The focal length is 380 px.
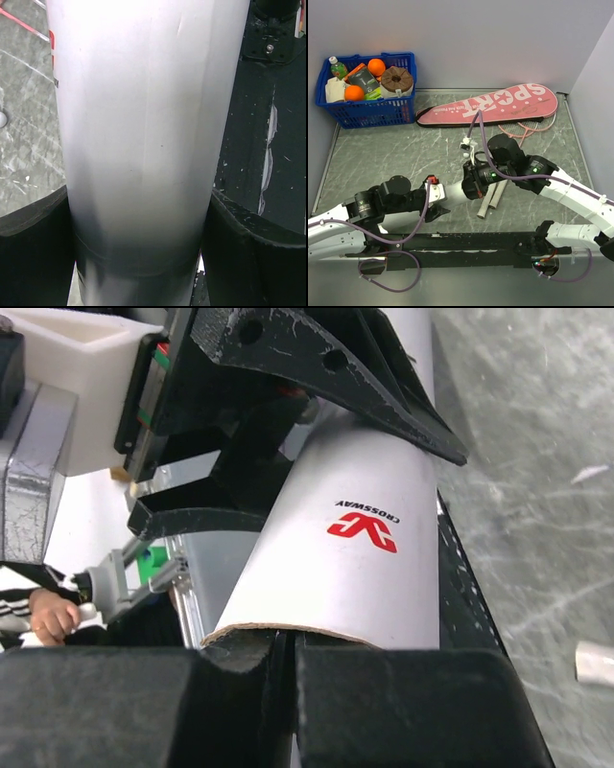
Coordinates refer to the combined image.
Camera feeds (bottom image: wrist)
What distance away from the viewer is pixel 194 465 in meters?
0.723

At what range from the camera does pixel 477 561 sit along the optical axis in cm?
35.1

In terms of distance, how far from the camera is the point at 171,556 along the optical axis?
0.762 meters

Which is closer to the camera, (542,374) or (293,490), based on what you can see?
(293,490)

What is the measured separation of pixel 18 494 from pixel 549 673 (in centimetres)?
36.7

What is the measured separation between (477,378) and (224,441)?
0.919 ft

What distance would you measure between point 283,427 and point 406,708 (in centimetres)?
18.5

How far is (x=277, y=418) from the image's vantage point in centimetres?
18.9

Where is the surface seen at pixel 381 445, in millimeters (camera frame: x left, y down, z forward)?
(-26, -34, 143)

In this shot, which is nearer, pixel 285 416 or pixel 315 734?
pixel 315 734

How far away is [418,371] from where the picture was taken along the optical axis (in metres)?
0.193

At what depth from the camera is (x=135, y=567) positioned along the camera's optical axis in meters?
0.914

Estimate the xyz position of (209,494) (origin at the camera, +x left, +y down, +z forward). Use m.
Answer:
(0.048, -0.019, 0.172)

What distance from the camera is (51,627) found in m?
0.828

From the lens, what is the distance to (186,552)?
74.2 cm

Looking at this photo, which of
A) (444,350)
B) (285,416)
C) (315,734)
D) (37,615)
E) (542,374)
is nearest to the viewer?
(315,734)

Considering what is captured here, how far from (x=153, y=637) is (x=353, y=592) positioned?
926 millimetres
